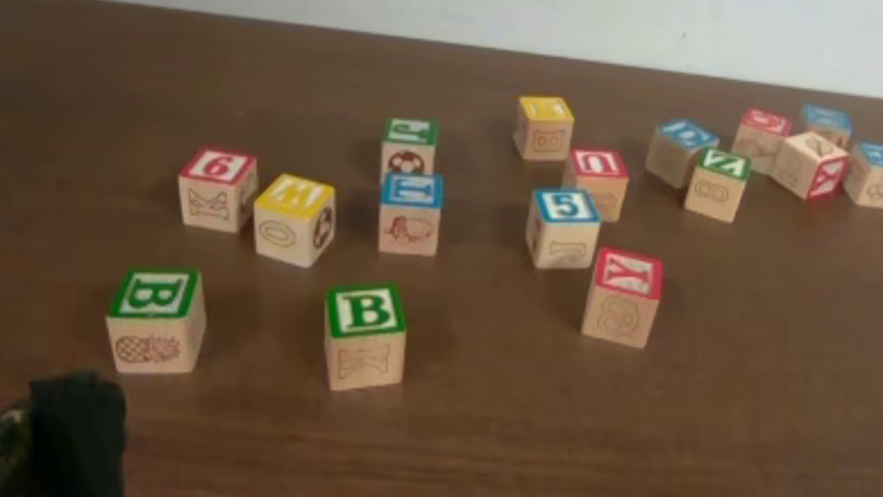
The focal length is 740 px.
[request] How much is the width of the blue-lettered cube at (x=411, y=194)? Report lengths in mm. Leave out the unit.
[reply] 29
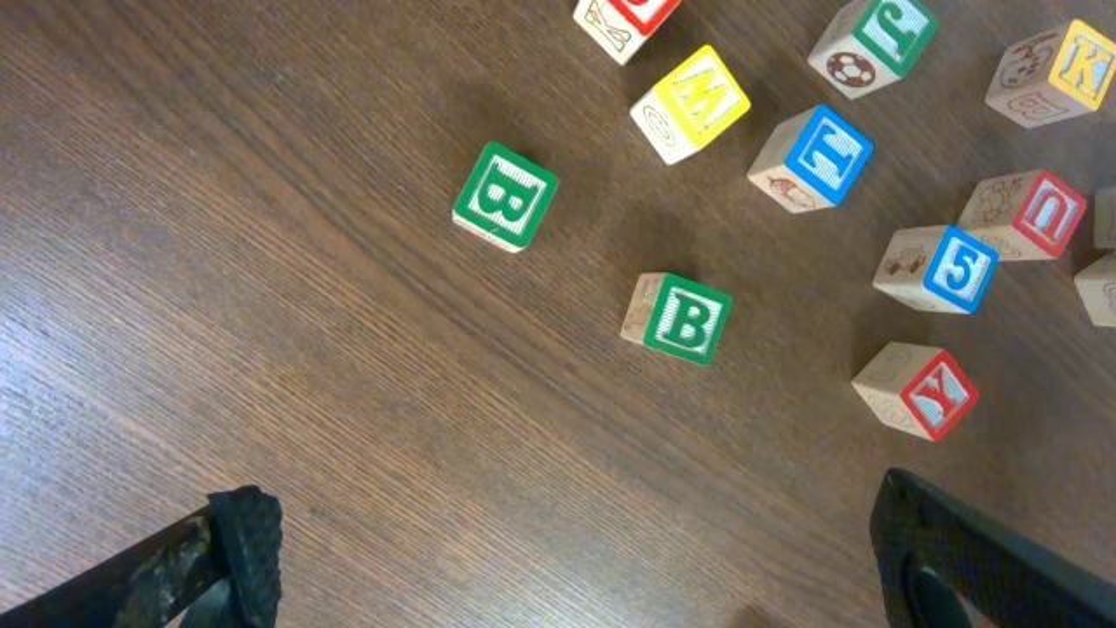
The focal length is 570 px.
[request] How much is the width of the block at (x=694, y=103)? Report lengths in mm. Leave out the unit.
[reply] 39
